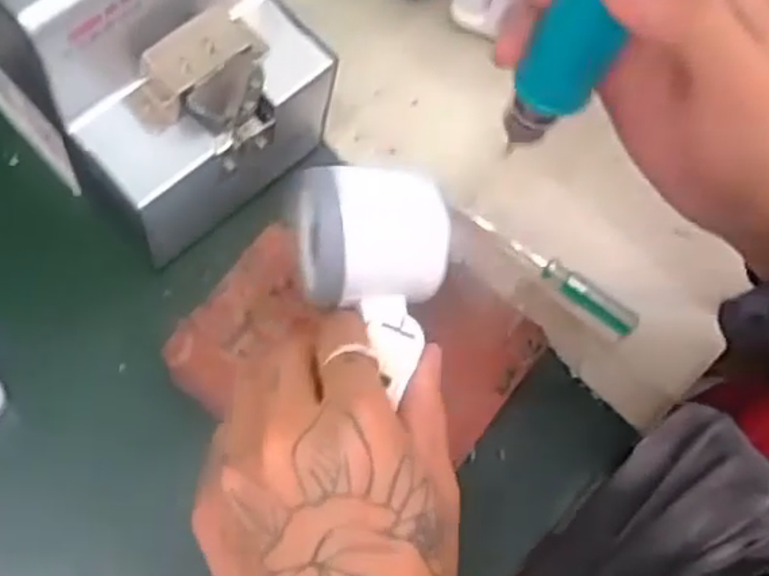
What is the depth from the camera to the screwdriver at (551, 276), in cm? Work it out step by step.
Edge pixels: (453, 233), (630, 335)
Actual size across the line of sight ≈ 11.2 cm
Size in pixels = √((630 − 453)² + (335 − 233)²) = 204 px
Focal length ≈ 820 px
Depth = focal length × actual size ÷ size in pixels = 820 × 11.2 ÷ 204 = 45.0 cm
